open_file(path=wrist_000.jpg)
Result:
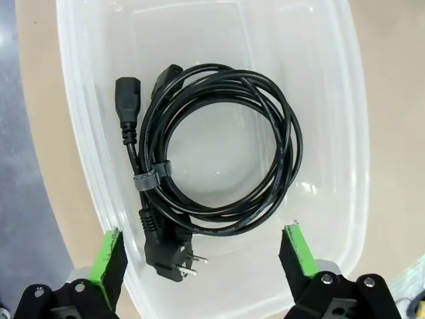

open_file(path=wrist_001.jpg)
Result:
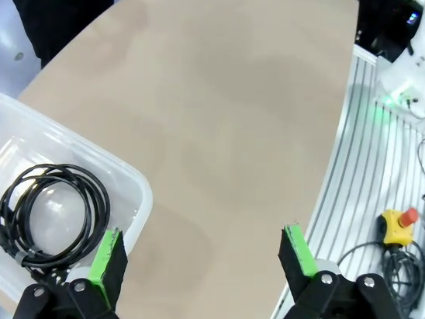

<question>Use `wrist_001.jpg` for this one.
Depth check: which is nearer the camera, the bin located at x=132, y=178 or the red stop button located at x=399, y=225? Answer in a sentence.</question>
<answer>Of the two, the bin located at x=132, y=178 and the red stop button located at x=399, y=225, the one nearest the camera is the bin.</answer>
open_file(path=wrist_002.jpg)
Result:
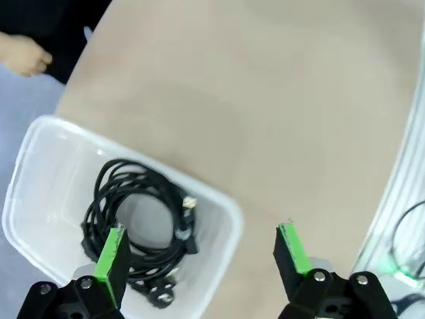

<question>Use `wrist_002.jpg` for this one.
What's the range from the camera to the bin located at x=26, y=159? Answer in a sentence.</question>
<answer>From where the picture was taken, the bin located at x=26, y=159 is about 0.356 m away.</answer>
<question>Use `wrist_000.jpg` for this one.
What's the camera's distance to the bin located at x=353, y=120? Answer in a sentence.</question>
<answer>The bin located at x=353, y=120 appears at a camera distance of 0.213 m.</answer>
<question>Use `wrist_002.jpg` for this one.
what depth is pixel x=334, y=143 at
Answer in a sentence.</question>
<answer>The distance between the lens and pixel x=334, y=143 is 0.426 m.</answer>
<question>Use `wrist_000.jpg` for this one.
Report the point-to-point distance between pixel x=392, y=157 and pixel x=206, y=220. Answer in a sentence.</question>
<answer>Between pixel x=392, y=157 and pixel x=206, y=220, the distance is 0.320 m.</answer>
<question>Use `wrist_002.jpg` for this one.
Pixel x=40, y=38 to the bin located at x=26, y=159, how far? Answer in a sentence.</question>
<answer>Measured point to point, pixel x=40, y=38 and the bin located at x=26, y=159 are 0.360 m apart.</answer>
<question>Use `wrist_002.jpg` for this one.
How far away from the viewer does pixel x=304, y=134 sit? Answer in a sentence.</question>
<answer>From where the picture was taken, pixel x=304, y=134 is about 0.431 m away.</answer>
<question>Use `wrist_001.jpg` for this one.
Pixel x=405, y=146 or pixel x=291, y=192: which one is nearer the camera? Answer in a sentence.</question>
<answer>Pixel x=405, y=146 and pixel x=291, y=192 differ in depth, and the closer of them is pixel x=291, y=192.</answer>
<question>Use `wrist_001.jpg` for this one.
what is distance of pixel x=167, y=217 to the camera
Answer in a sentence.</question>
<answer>The camera depth at pixel x=167, y=217 is 0.414 m.</answer>
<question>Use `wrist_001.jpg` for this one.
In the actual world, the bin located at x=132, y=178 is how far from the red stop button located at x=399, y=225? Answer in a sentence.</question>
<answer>The 3D distance between the bin located at x=132, y=178 and the red stop button located at x=399, y=225 comes to 0.587 m.</answer>
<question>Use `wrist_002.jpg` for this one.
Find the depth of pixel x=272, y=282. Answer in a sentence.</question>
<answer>Pixel x=272, y=282 lies at roughly 0.424 m from the camera.</answer>
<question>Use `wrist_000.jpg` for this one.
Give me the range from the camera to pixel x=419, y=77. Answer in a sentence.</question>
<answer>Measured from the camera, pixel x=419, y=77 is 0.381 m away.</answer>
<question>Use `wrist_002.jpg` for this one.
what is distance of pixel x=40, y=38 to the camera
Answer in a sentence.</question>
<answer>The z-distance from the camera to pixel x=40, y=38 is 0.531 m.</answer>
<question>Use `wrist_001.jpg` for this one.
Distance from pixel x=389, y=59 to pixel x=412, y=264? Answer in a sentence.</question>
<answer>Between pixel x=412, y=264 and pixel x=389, y=59, the distance is 2.013 m.</answer>
